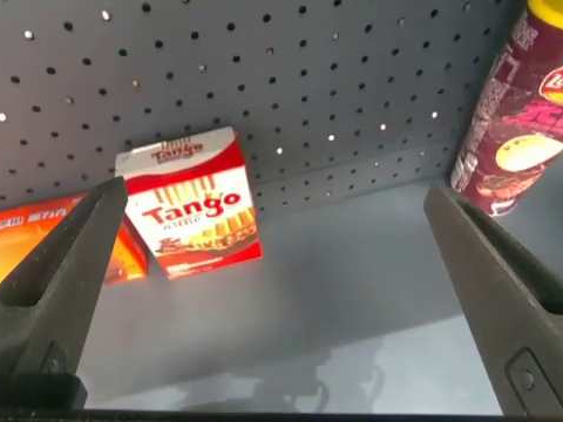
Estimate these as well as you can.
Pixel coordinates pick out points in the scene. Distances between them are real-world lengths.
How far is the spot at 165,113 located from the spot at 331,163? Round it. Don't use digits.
seven inches

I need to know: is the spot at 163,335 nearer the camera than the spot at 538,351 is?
nope

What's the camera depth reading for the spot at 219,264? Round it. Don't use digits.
fifteen inches

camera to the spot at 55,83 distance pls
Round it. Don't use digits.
ten inches

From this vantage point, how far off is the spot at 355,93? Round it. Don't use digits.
thirteen inches

